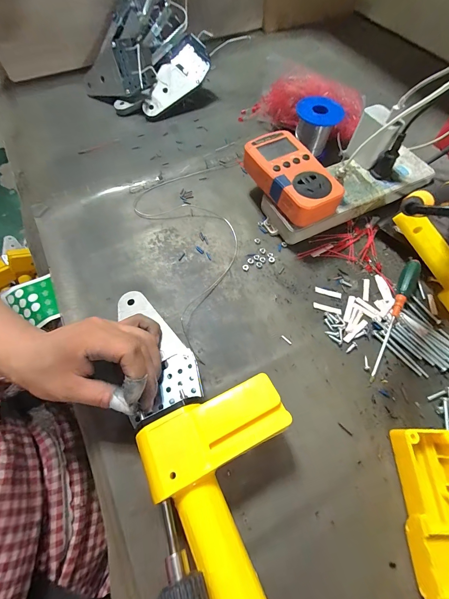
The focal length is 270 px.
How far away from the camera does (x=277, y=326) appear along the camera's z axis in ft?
0.965

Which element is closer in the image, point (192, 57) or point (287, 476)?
point (287, 476)

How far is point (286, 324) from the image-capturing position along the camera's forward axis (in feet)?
0.973

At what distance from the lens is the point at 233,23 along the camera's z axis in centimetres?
59.3

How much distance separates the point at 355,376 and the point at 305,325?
0.222ft

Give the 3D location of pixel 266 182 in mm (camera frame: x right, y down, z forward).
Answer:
(49, -140, 314)

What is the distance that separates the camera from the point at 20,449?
0.823 ft

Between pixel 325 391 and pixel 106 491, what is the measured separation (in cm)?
21.4

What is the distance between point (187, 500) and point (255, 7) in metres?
0.901

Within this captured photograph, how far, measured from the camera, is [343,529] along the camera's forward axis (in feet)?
0.734

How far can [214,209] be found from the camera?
361 mm

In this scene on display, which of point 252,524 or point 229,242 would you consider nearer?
point 252,524

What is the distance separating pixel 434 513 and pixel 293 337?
0.171 meters

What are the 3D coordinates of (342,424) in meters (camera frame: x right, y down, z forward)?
(0.107, 0.113, 0.255)

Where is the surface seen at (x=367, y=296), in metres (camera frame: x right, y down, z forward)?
(0.161, -0.005, 0.308)

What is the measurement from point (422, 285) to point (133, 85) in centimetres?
51.1

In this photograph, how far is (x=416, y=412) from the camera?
262 millimetres

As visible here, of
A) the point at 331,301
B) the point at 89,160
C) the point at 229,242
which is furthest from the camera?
the point at 89,160

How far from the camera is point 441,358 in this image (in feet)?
0.917

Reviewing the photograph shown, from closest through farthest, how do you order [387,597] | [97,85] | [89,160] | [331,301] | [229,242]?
1. [387,597]
2. [331,301]
3. [229,242]
4. [89,160]
5. [97,85]

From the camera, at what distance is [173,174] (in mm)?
388

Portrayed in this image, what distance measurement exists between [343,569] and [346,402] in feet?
0.389

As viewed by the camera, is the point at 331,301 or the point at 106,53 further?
the point at 106,53
